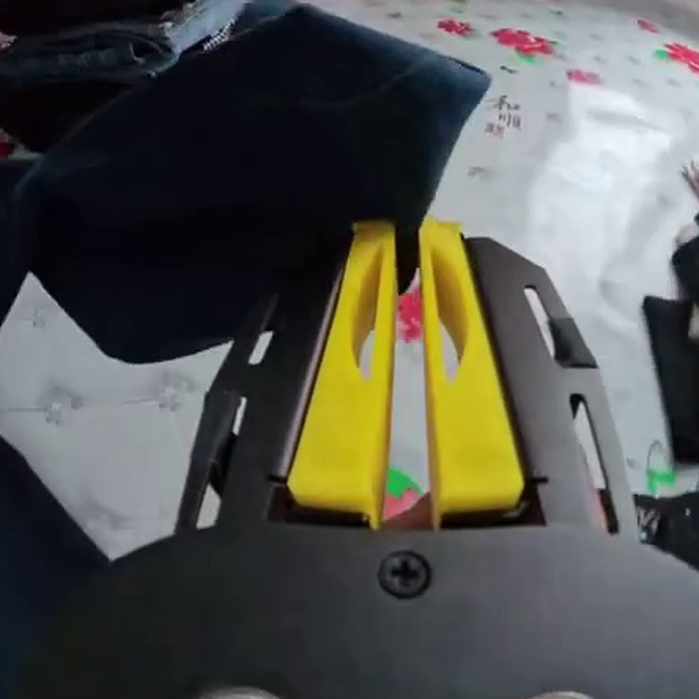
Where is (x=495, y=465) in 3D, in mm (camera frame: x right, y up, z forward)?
(22, -19, 67)

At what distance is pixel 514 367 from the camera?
7.8 cm

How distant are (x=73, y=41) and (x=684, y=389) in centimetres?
92.0

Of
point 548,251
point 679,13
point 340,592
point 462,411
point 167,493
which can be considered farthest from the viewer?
point 679,13

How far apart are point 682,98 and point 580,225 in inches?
23.61

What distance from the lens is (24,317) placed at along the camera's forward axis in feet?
1.485

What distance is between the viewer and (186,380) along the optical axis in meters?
0.425

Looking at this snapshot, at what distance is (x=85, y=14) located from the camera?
0.461m

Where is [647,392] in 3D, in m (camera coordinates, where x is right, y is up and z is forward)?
(0.306, -0.060, 0.405)

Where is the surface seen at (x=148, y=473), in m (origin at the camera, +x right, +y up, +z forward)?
(-0.179, -0.117, 0.382)

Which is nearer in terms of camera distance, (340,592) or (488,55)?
(340,592)

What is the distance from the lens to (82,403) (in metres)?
0.410

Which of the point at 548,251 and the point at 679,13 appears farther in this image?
the point at 679,13

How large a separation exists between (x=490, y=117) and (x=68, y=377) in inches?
27.46

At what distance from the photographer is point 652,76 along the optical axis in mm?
738

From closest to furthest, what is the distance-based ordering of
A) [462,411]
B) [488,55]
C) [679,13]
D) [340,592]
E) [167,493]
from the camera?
[340,592], [462,411], [167,493], [488,55], [679,13]

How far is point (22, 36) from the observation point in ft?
1.610

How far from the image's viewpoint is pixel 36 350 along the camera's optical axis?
435 millimetres

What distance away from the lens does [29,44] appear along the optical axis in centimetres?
49.1

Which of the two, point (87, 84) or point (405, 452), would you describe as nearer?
point (405, 452)

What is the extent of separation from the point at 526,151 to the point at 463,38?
1.381 ft

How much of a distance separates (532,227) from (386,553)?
21.36 inches

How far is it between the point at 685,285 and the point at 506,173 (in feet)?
0.950
